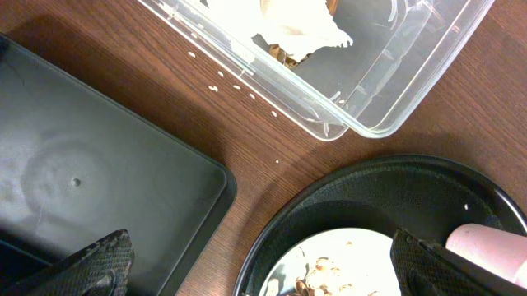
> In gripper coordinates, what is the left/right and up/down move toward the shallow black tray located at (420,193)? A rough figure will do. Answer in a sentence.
You'd move 0.18m right and 0.10m down.
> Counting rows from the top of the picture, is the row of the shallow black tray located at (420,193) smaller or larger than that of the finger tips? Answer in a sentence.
The row number is smaller for the shallow black tray located at (420,193).
